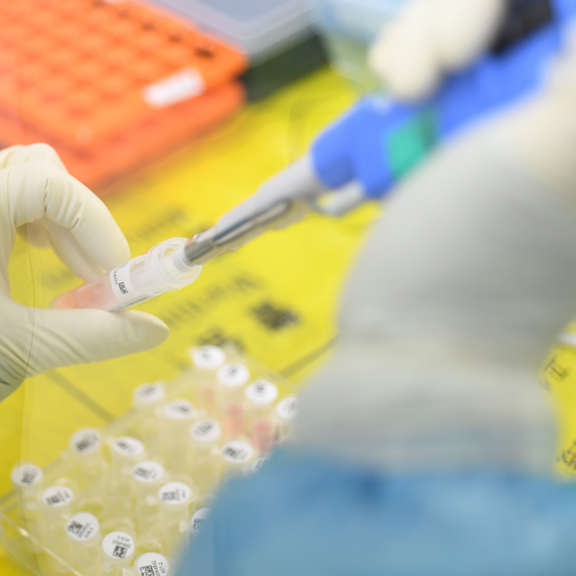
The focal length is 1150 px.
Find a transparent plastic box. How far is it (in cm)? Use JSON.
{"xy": [135, 427], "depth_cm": 45.3}
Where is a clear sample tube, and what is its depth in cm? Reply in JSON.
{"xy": [134, 280], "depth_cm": 34.5}
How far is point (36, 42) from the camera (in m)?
0.658
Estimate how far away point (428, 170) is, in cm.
27.2
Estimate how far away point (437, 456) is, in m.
0.279
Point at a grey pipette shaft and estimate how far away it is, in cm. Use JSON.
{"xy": [261, 211], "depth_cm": 32.3}
